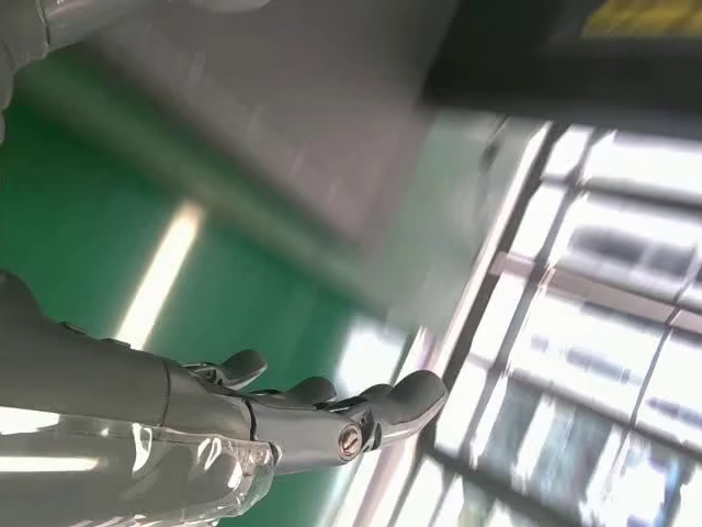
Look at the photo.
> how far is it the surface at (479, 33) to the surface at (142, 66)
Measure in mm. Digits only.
273
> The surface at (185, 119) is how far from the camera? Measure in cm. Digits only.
25.7
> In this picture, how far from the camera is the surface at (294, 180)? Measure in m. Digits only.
0.327
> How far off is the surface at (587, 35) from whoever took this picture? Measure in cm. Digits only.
34.3
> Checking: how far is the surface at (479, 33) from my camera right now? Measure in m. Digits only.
0.382
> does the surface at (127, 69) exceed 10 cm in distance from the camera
Yes.
